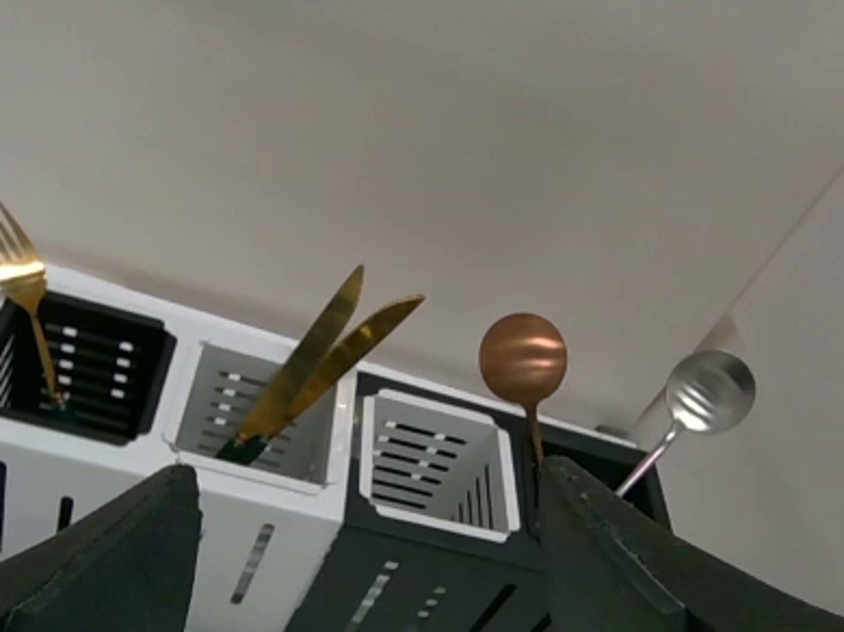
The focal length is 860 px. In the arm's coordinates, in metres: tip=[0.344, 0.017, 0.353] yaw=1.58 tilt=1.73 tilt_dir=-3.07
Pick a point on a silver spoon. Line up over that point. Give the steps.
Silver spoon: at (708, 395)
Spot straight below the gripper: below the image
Gap right in the image ~ 0.244 m
Gap up in the image ~ 0.263 m
Image right, in the arm's axes = (cos(yaw), sin(yaw)) = (cos(1.58), sin(1.58)) = (-0.009, 1.000)
Image up, in the arm's axes = (-sin(yaw), cos(yaw)) = (-1.000, -0.009)
Move = gap right * image right + gap up * image up = 0.244 * (-0.009, 1.000) + 0.263 * (-1.000, -0.009) = (-0.265, 0.242) m
Target = tip + move = (0.344, 0.017) + (-0.265, 0.242) = (0.079, 0.259) m
Distance to move = sqrt((-0.265)**2 + 0.242**2) = 0.359 m
Lined up before the move (within 0.02 m)? 0.359 >= 0.02, so no
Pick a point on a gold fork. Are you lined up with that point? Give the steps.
Gold fork: at (16, 267)
Spot straight below the gripper: below the image
Gap right in the image ~ -0.133 m
Gap up in the image ~ 0.250 m
Image right, in the arm's axes = (cos(yaw), sin(yaw)) = (cos(1.58), sin(1.58)) = (-0.009, 1.000)
Image up, in the arm's axes = (-sin(yaw), cos(yaw)) = (-1.000, -0.009)
Move = gap right * image right + gap up * image up = -0.133 * (-0.009, 1.000) + 0.250 * (-1.000, -0.009) = (-0.249, -0.135) m
Target = tip + move = (0.344, 0.017) + (-0.249, -0.135) = (0.095, -0.118) m
Distance to move = sqrt((-0.249)**2 + (-0.135)**2) = 0.283 m
Lined up (within 0.02 m)? 0.283 >= 0.02, so no
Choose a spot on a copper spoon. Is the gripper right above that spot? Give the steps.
Copper spoon: at (520, 347)
Spot straight below the gripper: below the image
Gap right in the image ~ 0.129 m
Gap up in the image ~ 0.267 m
Image right, in the arm's axes = (cos(yaw), sin(yaw)) = (cos(1.58), sin(1.58)) = (-0.009, 1.000)
Image up, in the arm's axes = (-sin(yaw), cos(yaw)) = (-1.000, -0.009)
Move = gap right * image right + gap up * image up = 0.129 * (-0.009, 1.000) + 0.267 * (-1.000, -0.009) = (-0.268, 0.127) m
Target = tip + move = (0.344, 0.017) + (-0.268, 0.127) = (0.076, 0.144) m
Distance to move = sqrt((-0.268)**2 + 0.127**2) = 0.297 m
Lined up (within 0.02 m)? 0.297 >= 0.02, so no
